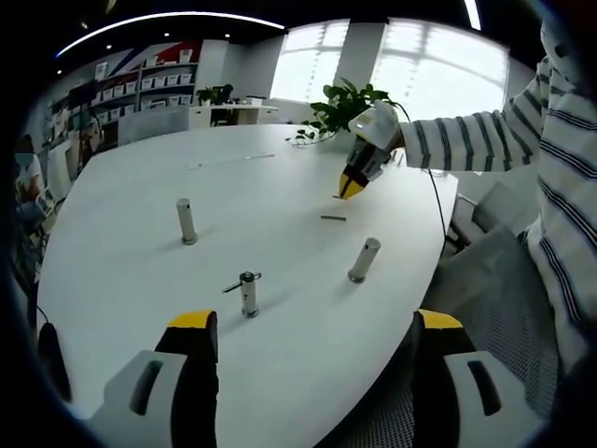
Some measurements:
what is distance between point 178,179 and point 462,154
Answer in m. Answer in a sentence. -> In the real scene, point 178,179 and point 462,154 are separated by 0.617 m, point to point.
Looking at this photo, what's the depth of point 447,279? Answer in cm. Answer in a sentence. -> From where the picture was taken, point 447,279 is about 29.3 cm away.
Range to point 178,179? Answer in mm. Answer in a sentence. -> The distance from the camera to point 178,179 is 388 mm.
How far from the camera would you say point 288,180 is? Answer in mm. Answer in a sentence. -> The range from the camera to point 288,180 is 481 mm.
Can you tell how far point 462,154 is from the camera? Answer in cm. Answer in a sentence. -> The distance between the lens and point 462,154 is 27.6 cm.
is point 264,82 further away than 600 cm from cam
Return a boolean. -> false
